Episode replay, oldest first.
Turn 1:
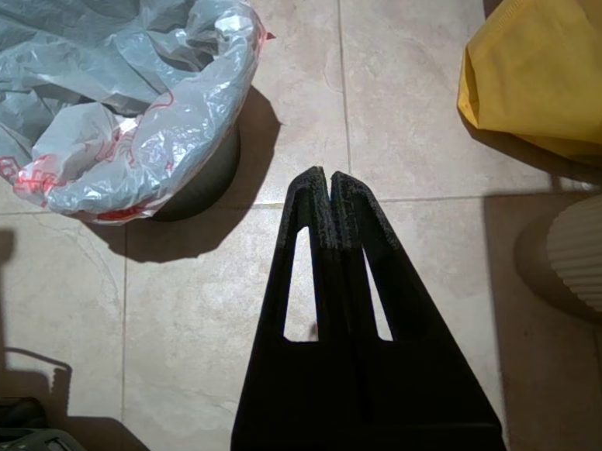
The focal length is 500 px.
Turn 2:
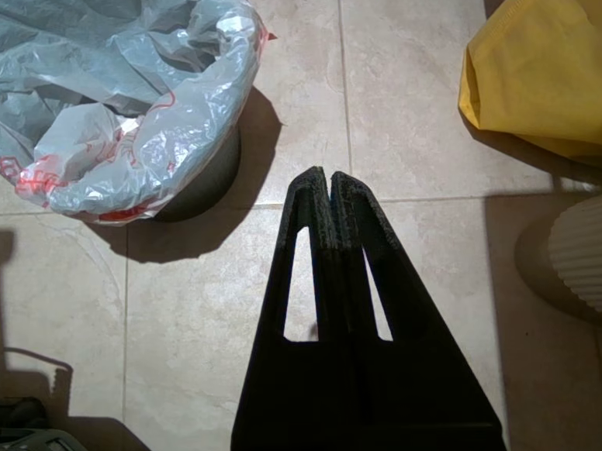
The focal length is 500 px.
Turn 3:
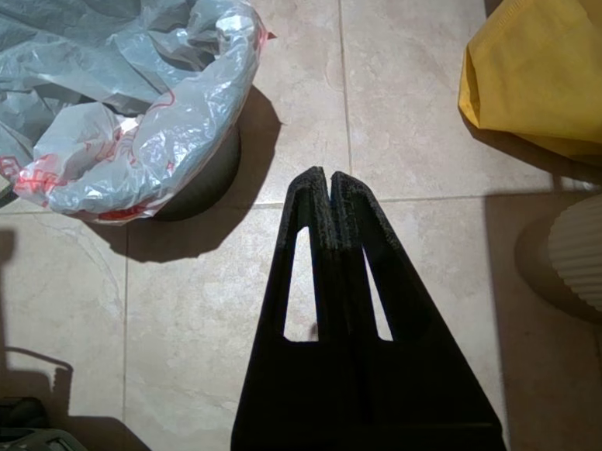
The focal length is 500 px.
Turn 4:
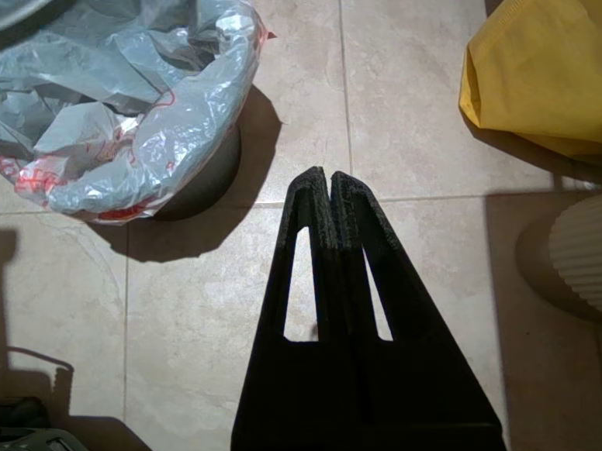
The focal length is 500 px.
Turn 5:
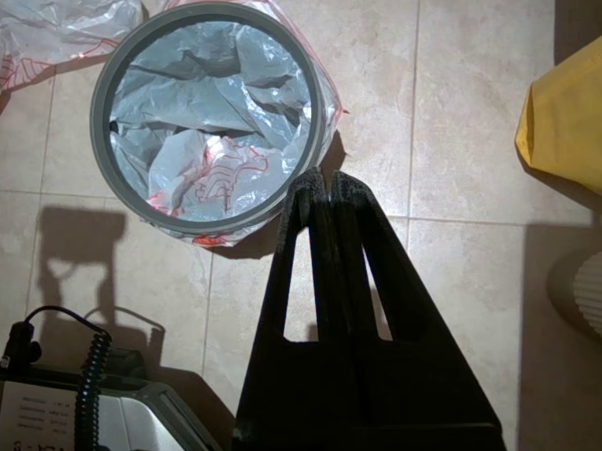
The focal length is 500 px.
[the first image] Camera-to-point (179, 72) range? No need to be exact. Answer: 0.53 meters
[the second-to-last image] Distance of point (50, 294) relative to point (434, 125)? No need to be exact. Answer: 0.57 meters
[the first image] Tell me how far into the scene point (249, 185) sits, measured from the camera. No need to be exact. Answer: 0.68 meters
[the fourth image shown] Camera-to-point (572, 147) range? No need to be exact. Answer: 0.62 meters
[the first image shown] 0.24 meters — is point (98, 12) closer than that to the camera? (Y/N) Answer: N
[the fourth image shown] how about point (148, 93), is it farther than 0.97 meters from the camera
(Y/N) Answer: N
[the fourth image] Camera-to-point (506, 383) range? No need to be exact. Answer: 0.65 meters
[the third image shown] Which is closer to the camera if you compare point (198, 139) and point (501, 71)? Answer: Point (198, 139)
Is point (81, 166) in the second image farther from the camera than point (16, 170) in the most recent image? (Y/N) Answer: N
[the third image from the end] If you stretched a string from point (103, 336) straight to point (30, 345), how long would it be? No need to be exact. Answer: 0.10 meters
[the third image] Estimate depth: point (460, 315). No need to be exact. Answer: 0.66 meters
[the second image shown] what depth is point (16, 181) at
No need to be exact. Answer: 0.40 meters
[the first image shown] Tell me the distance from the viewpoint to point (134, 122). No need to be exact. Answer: 0.56 meters
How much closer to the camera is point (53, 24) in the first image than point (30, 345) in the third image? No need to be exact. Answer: 0.16 meters
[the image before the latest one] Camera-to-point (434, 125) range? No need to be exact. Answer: 0.69 meters
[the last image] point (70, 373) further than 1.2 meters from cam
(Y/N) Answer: N
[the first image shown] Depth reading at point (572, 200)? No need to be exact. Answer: 0.69 meters
